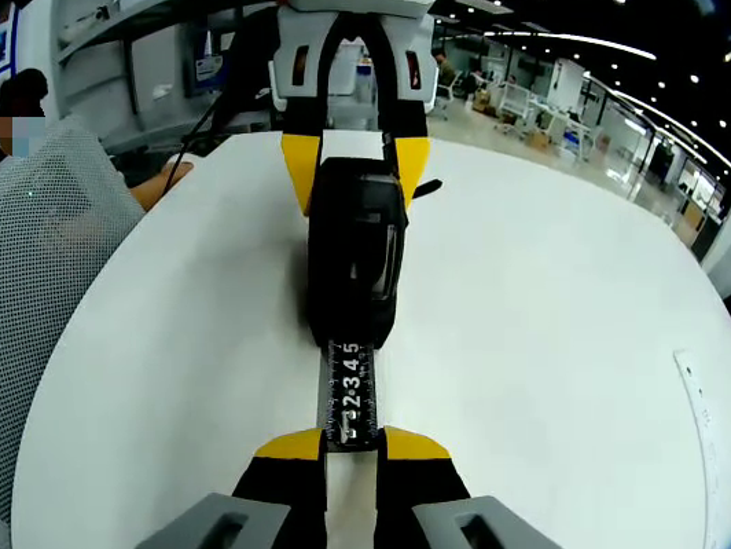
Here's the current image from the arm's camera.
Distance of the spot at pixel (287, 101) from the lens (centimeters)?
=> 13.6cm
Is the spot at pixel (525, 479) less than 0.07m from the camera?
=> No
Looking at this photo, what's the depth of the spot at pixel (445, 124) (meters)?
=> 3.391m
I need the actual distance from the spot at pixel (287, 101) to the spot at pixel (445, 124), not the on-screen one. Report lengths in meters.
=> 3.927m
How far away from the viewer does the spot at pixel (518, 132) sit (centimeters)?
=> 364.7cm
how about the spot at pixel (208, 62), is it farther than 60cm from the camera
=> Yes
